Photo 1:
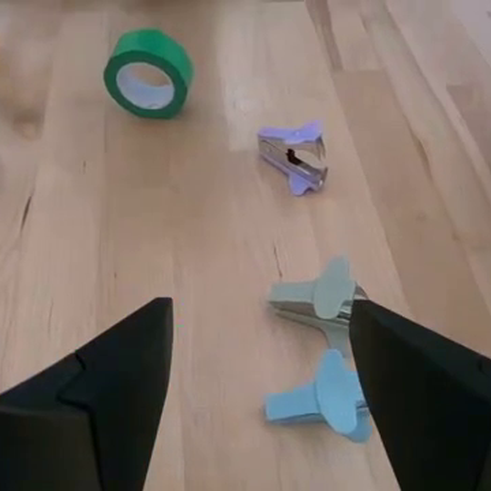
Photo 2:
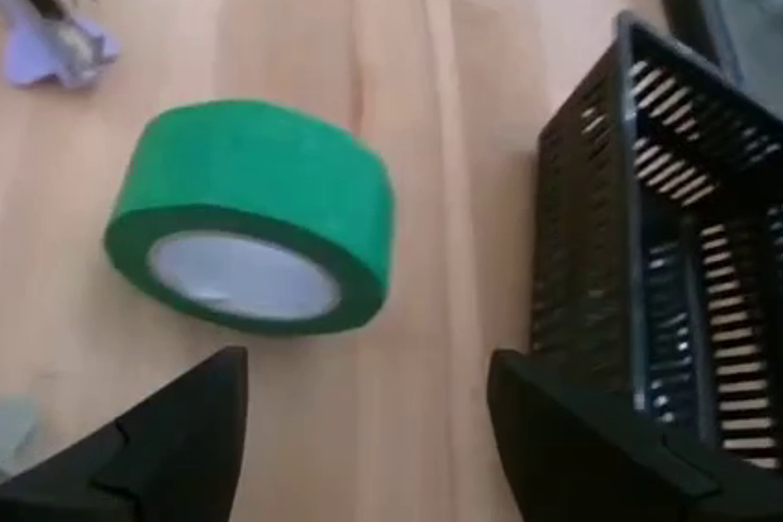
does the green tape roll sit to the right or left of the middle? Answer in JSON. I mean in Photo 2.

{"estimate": "left"}

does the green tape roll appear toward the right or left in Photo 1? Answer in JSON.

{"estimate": "left"}

